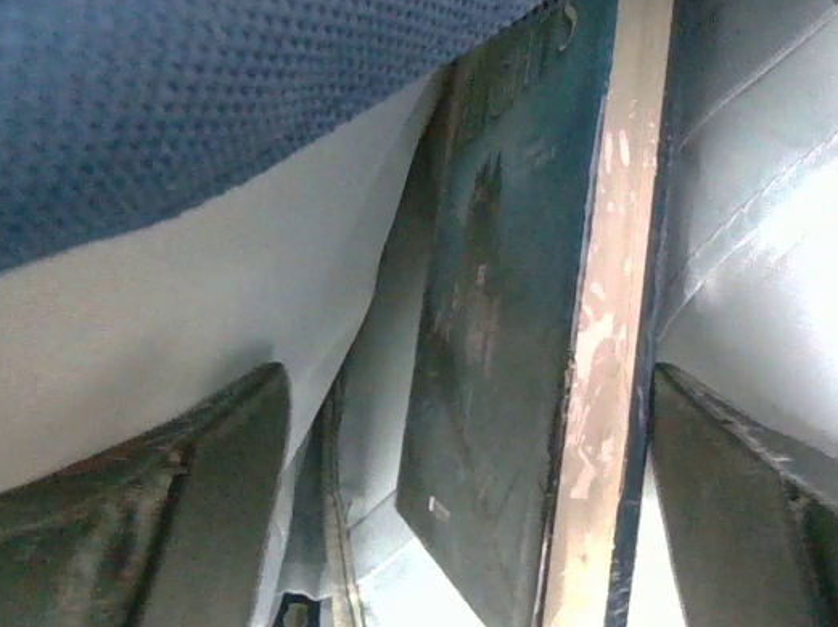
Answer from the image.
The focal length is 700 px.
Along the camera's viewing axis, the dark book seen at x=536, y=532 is 5 in out.
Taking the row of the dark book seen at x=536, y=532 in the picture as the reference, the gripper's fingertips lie above it.
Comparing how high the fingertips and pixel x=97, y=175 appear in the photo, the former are lower.
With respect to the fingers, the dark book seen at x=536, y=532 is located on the right.
